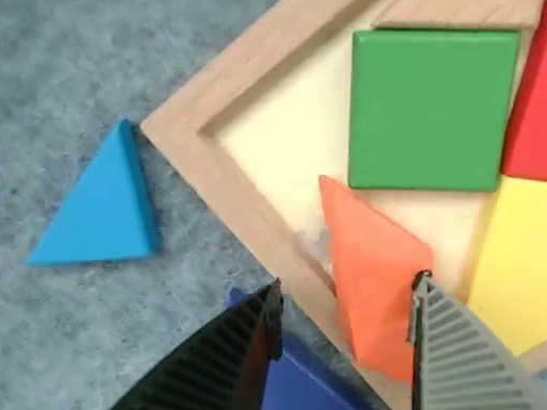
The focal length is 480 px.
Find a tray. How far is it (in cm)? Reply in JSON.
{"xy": [257, 64], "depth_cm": 10.5}
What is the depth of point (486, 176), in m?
0.112
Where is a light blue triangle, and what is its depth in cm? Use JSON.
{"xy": [101, 210], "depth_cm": 11.9}
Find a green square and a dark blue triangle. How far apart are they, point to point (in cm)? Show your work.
Green square: pixel (435, 108), depth ≈ 10.6 cm
Dark blue triangle: pixel (310, 395), depth ≈ 14.1 cm
Gap across the image ≈ 8.1 cm
Depth gap = 14.1 − 10.6 = 3.5 cm
Straight-line distance = √(gap across the image² + depth gap²) = √(8.1² + 3.5²) = 8.8 cm
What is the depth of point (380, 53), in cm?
10.3
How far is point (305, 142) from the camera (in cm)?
11.9
